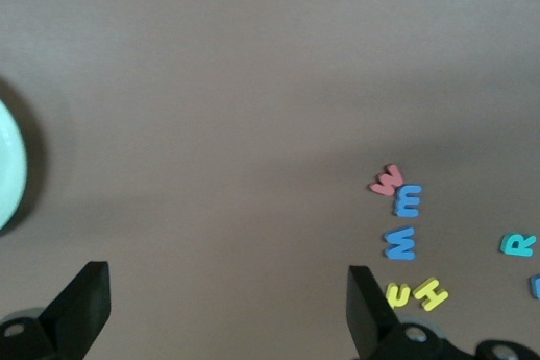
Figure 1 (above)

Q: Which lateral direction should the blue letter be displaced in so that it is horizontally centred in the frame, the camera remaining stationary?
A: left
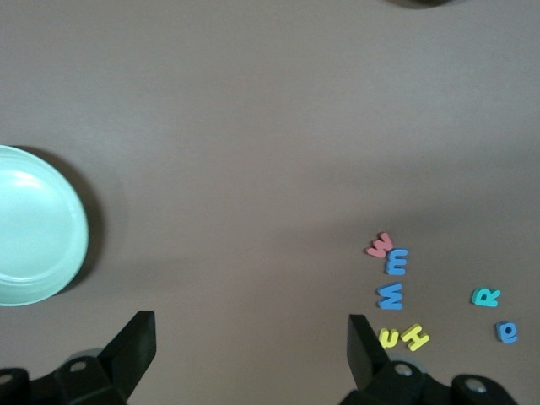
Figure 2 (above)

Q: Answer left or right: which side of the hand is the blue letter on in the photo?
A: right
